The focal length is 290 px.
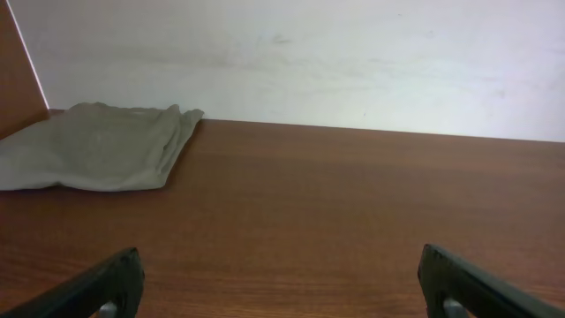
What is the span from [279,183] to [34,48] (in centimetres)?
58.6

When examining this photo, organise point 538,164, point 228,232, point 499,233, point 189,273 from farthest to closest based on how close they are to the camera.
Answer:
point 538,164
point 499,233
point 228,232
point 189,273

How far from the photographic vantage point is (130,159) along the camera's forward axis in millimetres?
439

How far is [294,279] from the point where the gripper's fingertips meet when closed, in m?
0.216

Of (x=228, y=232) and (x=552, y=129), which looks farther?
(x=552, y=129)

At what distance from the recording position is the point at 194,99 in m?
0.615

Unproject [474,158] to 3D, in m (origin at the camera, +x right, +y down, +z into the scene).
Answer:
(0.364, -0.003, 0.540)

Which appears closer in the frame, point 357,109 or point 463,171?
point 463,171

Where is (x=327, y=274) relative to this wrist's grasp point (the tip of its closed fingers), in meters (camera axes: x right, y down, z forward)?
(0.048, 0.086, 0.204)

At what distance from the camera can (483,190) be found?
0.447 m

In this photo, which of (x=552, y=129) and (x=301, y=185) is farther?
(x=552, y=129)

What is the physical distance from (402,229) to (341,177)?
0.129 metres

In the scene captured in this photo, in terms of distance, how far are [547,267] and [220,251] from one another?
37.0cm

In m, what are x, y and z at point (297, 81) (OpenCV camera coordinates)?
(0.030, -0.160, 0.587)

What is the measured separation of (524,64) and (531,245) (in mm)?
388

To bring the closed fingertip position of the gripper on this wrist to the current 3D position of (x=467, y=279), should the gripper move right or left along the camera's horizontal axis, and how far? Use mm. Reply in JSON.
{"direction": "right", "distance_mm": 47}

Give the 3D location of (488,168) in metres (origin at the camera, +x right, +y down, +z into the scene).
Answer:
(0.369, 0.015, 0.510)

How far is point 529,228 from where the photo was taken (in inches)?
14.84

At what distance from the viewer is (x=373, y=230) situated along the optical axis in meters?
0.359

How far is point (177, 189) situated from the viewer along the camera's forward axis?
1.352ft

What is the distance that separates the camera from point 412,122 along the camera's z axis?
0.619m

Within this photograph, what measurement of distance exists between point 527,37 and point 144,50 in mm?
733

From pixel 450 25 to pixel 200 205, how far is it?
537mm

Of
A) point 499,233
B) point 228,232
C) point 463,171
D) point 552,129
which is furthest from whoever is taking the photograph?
point 552,129

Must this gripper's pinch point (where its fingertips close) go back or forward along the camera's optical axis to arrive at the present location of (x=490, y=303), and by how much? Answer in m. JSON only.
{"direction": "back", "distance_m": 0.031}

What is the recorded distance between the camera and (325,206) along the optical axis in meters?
0.395

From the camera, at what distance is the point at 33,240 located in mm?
317
